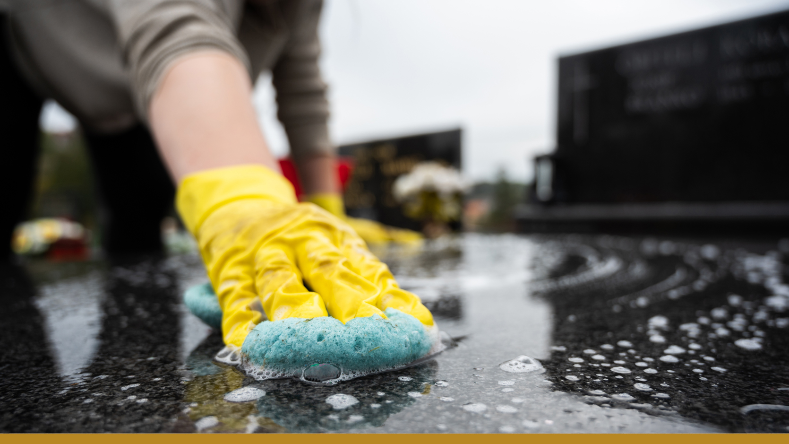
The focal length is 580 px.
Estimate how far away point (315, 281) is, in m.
0.392
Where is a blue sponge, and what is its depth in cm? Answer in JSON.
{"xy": [323, 343], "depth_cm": 32.0}
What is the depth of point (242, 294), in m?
0.396
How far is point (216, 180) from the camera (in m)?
0.470
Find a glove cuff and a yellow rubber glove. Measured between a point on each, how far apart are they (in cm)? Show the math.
Glove cuff: pixel (229, 190), depth ~ 46.4 cm
Yellow rubber glove: pixel (282, 253), depth ~ 40.5 cm
Gap in the image plane ~ 7.2 cm
Depth gap = 46.4 - 40.5 = 5.9 cm
Distance = sqrt(gap in the image plane**2 + depth gap**2) = sqrt(7.2**2 + 5.9**2) = 9.3 cm
